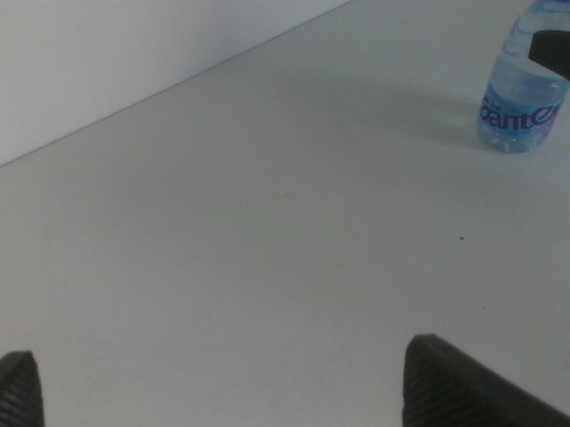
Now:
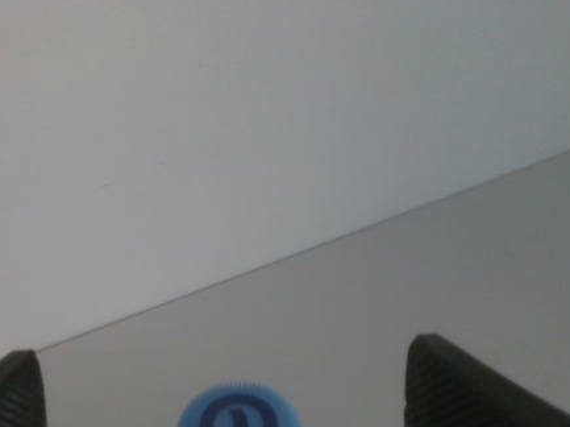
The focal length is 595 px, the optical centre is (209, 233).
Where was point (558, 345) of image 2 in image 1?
[382, 112]
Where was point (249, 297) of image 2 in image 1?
[184, 98]
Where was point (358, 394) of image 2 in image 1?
[255, 155]
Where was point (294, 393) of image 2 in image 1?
[215, 159]
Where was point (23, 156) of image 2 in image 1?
[16, 16]
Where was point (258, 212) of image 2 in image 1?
[184, 36]
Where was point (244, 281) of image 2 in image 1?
[180, 87]
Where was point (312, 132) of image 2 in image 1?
out of view
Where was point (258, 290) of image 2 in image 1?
[190, 93]
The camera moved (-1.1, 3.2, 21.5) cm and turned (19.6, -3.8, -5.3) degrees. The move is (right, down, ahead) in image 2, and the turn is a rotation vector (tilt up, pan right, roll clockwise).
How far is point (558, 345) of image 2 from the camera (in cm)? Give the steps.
In image 1: (382, 112)
Lens distortion: small
Corrected for the turn = (382, 112) rotated by (-19.6, 3.8, 5.3) degrees = (426, 336)
Parallax in x = 426 − 558 = -132 px
Pixels from centre = 426 − 209 = 217 px
Depth = (focal length × move right − pixels from centre × move ahead) ÷ parallax = (595 × (-1.1) − 217 × 21.5) ÷ (-132) = (-654.5 − 4665.5) ÷ (-132) = -5320 ÷ (-132) = 40.3 cm
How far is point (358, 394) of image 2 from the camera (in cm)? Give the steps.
In image 1: (255, 155)
Lens distortion: small
Corrected for the turn = (255, 155) rotated by (-19.6, 3.8, 5.3) degrees = (294, 368)
Parallax in x = 294 − 358 = -64 px
Pixels from centre = 294 − 209 = 85 px
Depth = (focal length × move right − pixels from centre × move ahead) ÷ parallax = (595 × (-1.1) − 85 × 21.5) ÷ (-64) = (-654.5 − 1827.5) ÷ (-64) = -2482 ÷ (-64) = 38.8 cm
